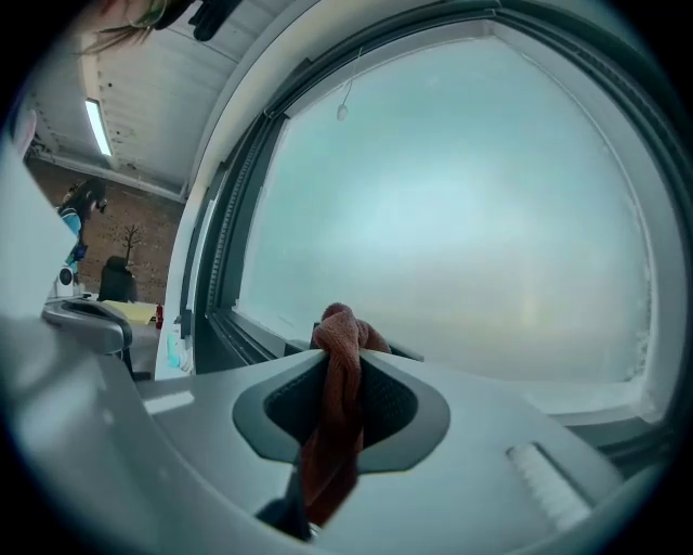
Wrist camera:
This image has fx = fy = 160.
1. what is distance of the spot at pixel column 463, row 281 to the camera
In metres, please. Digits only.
0.131
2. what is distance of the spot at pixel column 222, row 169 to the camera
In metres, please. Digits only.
1.631
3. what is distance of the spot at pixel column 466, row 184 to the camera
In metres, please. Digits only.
0.139
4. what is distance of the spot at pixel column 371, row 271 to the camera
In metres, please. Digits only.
0.189
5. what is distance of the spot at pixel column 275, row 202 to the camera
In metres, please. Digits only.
0.389
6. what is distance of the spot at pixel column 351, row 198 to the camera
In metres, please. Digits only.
0.230
